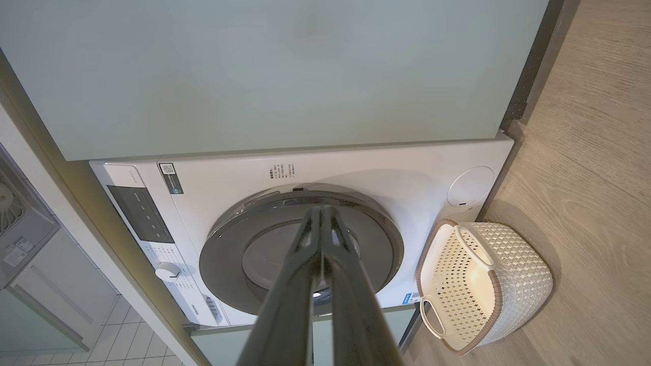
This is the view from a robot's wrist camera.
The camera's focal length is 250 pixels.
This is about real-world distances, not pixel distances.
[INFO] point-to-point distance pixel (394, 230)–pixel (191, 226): 42.5 centimetres
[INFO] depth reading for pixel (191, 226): 50.7 centimetres
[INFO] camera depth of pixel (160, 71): 34.1 centimetres
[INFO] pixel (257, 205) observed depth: 45.3 centimetres
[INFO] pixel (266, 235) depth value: 53.8 centimetres
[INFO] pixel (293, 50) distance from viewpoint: 35.4 centimetres
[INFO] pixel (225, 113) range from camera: 38.9 centimetres
